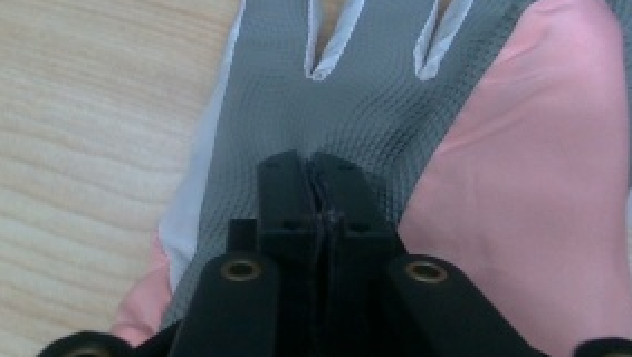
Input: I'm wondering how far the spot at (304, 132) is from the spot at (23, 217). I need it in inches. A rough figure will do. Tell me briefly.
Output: Between the spot at (23, 217) and the spot at (304, 132), the distance is 3 inches.
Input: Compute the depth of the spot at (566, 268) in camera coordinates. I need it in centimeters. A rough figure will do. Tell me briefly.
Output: Looking through the camera, the spot at (566, 268) is about 10 centimeters away.
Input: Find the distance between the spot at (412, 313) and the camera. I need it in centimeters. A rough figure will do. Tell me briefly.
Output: From where the picture was taken, the spot at (412, 313) is about 7 centimeters away.
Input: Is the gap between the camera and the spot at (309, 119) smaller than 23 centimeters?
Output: yes
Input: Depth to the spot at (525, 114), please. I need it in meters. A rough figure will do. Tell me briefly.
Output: From the lens, the spot at (525, 114) is about 0.10 meters away.
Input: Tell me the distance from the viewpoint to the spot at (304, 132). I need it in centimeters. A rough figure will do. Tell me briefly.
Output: In camera coordinates, the spot at (304, 132) has a depth of 12 centimeters.
